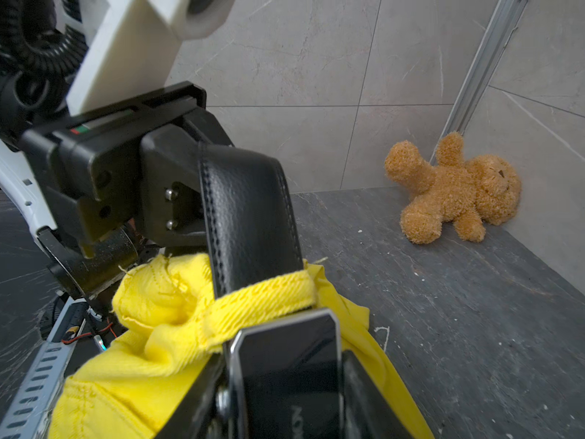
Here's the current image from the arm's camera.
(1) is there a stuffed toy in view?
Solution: Yes, there's a brown plush toy lying on the floor.
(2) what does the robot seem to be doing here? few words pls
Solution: Handling a belt on a yellow garment
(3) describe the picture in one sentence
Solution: A black gripper on a white robot arm is at a black leather belt threaded through a yellow garment, with a brown teddy bear lying on the dark grey floor near a tiled wall.
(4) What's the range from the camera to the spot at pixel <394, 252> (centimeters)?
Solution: 48.3
